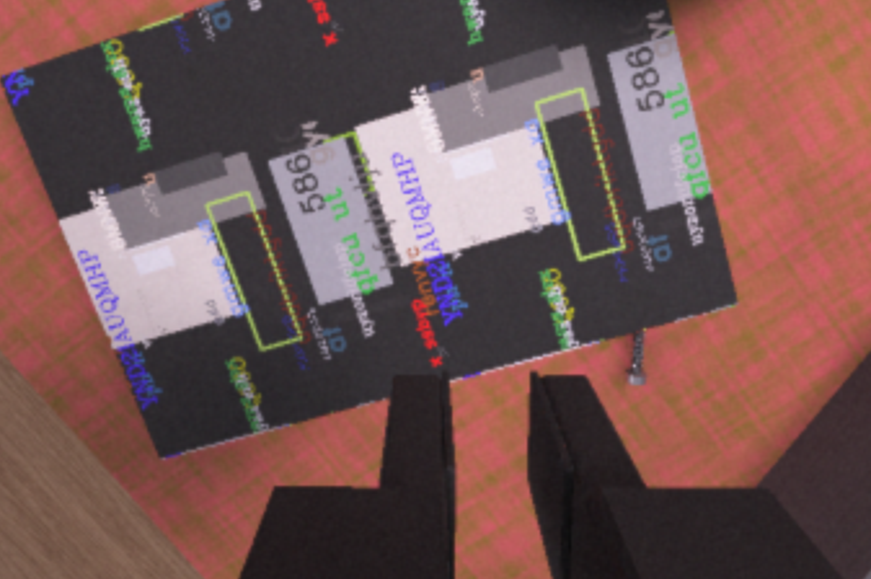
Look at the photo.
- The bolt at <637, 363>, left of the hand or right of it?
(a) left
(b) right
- (b)
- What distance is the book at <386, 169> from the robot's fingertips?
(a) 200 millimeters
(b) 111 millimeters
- (b)
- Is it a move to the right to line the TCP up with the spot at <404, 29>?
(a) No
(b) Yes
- (a)
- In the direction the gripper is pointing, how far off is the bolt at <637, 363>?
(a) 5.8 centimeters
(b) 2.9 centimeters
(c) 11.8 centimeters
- (c)
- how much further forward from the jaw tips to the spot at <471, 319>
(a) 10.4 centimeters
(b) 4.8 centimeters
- (a)
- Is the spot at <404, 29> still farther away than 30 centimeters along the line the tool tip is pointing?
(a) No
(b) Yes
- (a)
